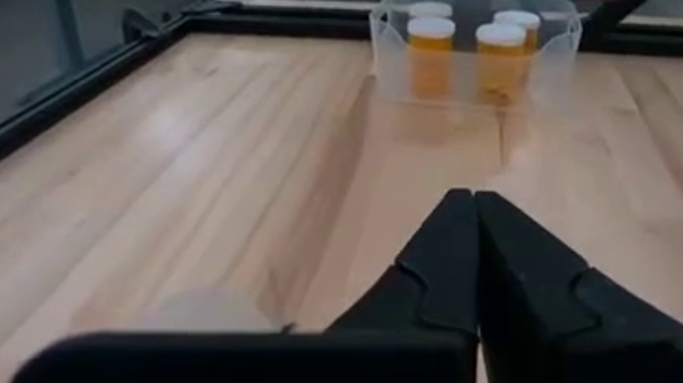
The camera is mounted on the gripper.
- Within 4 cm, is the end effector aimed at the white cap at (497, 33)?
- No.
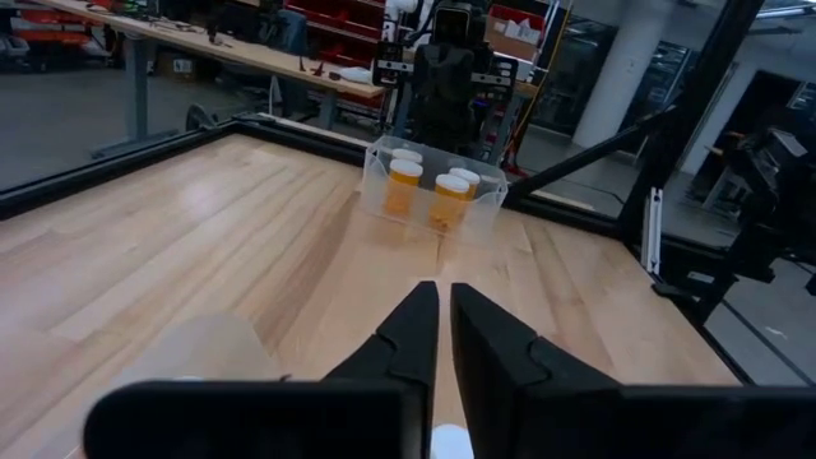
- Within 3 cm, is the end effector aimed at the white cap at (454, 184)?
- No.
